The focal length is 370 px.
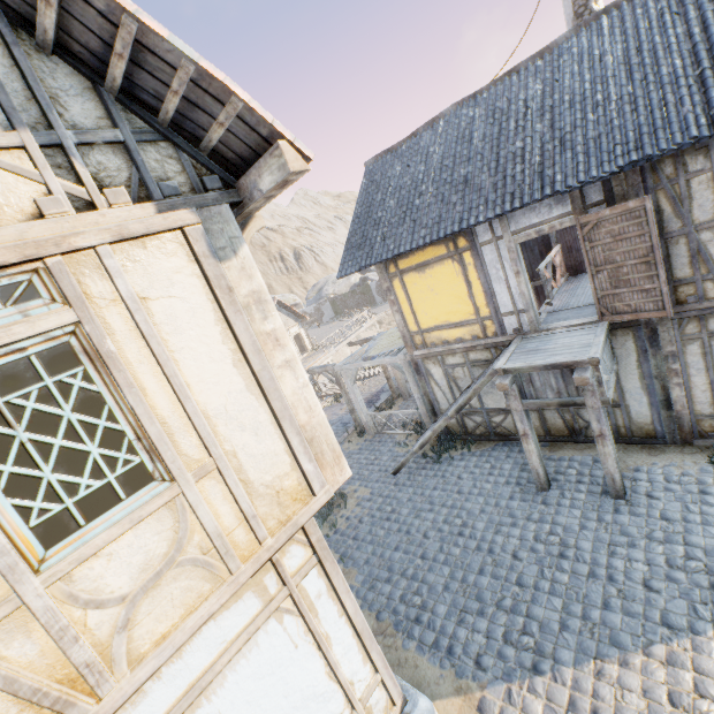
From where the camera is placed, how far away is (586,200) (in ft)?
23.0

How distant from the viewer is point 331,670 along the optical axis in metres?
3.89

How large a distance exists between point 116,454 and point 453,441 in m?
10.1

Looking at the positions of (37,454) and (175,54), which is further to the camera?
(175,54)

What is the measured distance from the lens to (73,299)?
2.53 meters

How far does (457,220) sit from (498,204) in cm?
93

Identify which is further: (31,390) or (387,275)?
(387,275)

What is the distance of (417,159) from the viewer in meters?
10.3

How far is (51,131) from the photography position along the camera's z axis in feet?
8.59

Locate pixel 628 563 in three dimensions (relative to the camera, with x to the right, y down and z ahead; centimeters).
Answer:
(445, 338, 598)

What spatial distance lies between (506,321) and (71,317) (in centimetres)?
850

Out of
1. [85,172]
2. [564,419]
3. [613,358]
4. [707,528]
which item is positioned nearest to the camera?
[85,172]

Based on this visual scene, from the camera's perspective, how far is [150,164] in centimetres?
307

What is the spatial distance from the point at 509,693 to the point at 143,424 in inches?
235

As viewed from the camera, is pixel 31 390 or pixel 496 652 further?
pixel 496 652

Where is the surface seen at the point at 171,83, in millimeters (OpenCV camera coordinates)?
(-1386, -2043, 2771)

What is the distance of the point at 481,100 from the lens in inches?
371

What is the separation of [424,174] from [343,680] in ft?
34.0

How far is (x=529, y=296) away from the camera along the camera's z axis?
27.3 feet

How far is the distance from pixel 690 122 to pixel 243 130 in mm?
6683

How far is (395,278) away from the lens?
1022 cm

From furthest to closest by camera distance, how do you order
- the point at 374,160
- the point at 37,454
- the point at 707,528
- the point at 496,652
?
1. the point at 374,160
2. the point at 707,528
3. the point at 496,652
4. the point at 37,454

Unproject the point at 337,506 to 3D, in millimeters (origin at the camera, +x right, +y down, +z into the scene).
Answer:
(-526, 4223, 10446)
